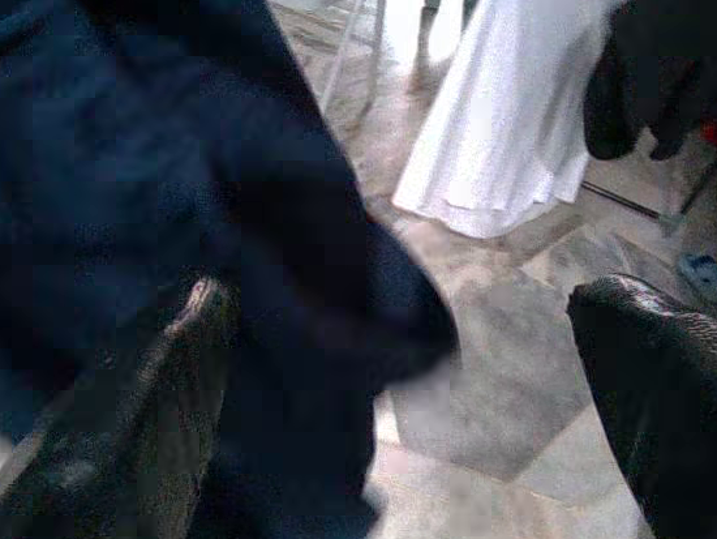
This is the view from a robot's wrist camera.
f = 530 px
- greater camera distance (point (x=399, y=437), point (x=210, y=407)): Point (x=399, y=437).
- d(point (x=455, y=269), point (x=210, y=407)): 106.0 centimeters.
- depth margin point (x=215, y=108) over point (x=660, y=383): 7.6 centimeters.
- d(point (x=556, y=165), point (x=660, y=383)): 103.9 centimeters.
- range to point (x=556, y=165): 102.8 centimeters.
